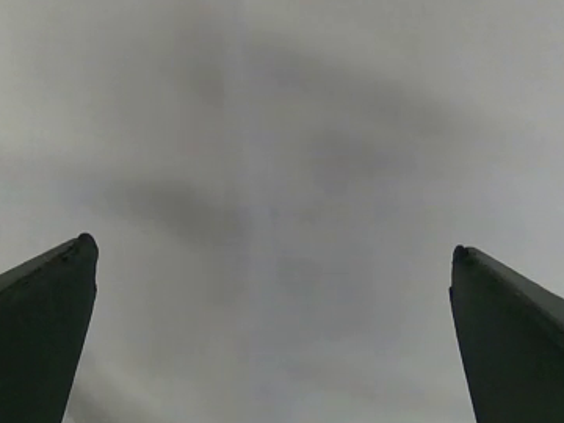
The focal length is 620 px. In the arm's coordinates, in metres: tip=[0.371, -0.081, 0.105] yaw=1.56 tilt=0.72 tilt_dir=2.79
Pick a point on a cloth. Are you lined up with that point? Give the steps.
Cloth: at (293, 50)
Spot straight below the gripper: (215, 181)
Offset right in the picture ~ 0.029 m
Offset up in the picture ~ 0.049 m
Picture right, in the arm's axes = (cos(yaw), sin(yaw)) = (cos(1.56), sin(1.56)) = (0.011, 1.000)
Picture up, in the arm's axes = (-sin(yaw), cos(yaw)) = (-1.000, 0.011)
Move = offset right * picture right + offset up * picture up = 0.029 * (0.011, 1.000) + 0.049 * (-1.000, 0.011) = (-0.049, 0.030) m
Goal = tip + move = (0.371, -0.081) + (-0.049, 0.030) = (0.322, -0.051) m
Length of the move = sqrt((-0.049)**2 + 0.030**2) = 0.057 m
Lined up (within 0.02 m)? 0.057 >= 0.02, so no
